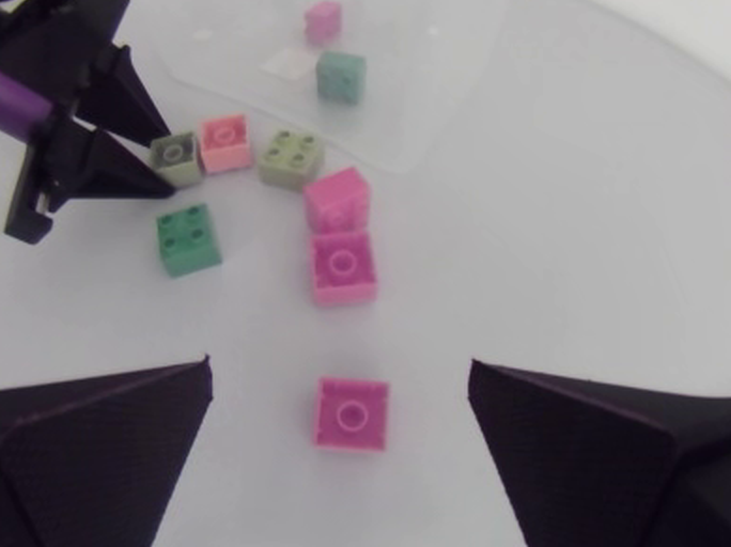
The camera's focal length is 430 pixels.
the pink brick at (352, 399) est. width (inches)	1.2
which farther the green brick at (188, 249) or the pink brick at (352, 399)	green brick
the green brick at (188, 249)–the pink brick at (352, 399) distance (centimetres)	11.6
